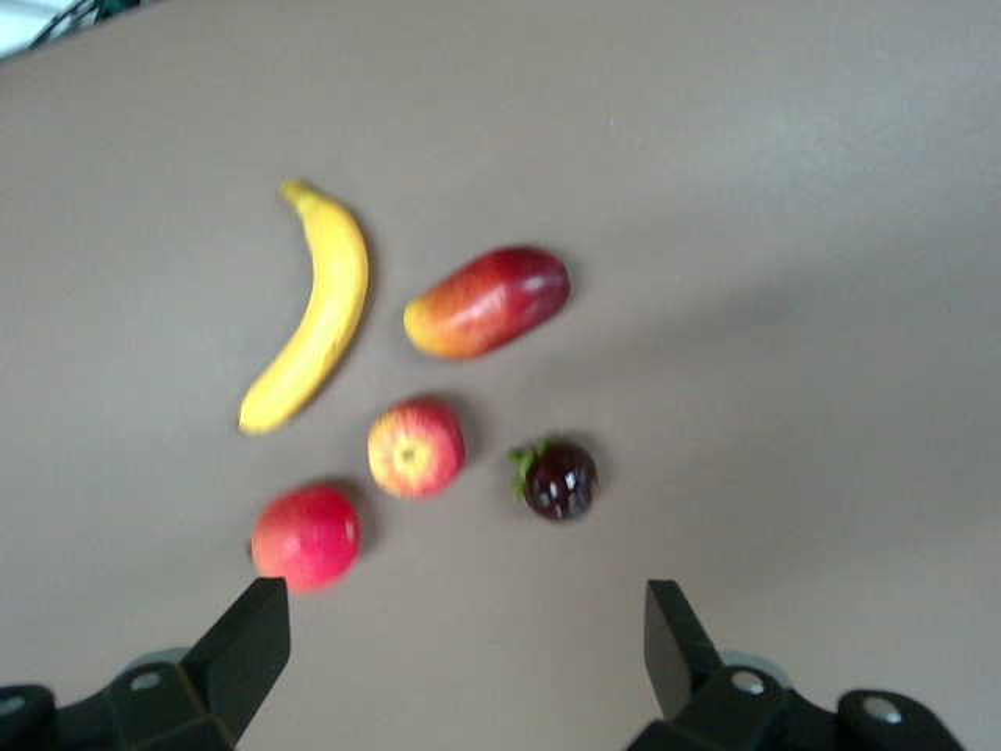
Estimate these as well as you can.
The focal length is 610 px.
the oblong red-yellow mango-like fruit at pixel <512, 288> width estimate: 0.060 m.
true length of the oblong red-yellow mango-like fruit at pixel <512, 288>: 0.120 m.
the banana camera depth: 0.444 m.
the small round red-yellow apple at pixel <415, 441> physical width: 0.067 m.
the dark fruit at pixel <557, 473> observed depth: 0.441 m.
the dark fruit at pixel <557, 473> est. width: 0.063 m.
